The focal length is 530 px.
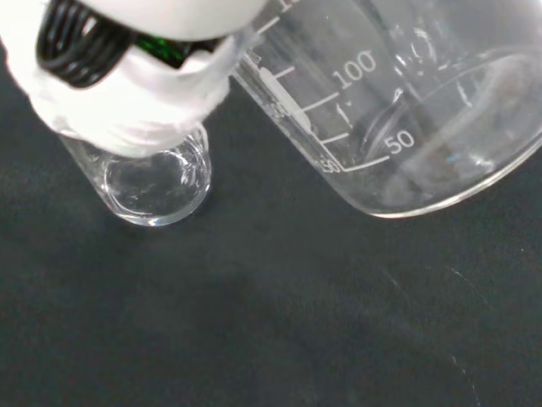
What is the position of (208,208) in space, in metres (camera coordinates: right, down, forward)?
(-0.035, 0.003, 0.298)

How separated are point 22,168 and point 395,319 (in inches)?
8.86

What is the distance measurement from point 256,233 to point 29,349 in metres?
0.127

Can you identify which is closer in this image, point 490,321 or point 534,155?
point 490,321

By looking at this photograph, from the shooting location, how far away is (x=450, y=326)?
0.270m

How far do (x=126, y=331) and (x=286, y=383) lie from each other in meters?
0.084

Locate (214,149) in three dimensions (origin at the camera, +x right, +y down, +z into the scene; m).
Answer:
(-0.034, -0.032, 0.314)

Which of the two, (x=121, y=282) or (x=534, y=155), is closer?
(x=121, y=282)

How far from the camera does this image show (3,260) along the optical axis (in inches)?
11.17

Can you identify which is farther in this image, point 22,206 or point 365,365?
point 22,206

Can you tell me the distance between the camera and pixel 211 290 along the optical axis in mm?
277

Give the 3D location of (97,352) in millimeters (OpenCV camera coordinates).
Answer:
(-86, 73, 263)

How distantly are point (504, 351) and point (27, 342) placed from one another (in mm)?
237

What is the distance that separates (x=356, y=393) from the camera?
10.05 inches

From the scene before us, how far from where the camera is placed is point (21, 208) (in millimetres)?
297

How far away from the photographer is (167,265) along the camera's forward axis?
0.928 feet

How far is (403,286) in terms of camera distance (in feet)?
0.915

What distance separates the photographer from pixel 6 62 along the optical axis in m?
0.342

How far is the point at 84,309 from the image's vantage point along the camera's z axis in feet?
0.894

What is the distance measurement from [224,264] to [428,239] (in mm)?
112
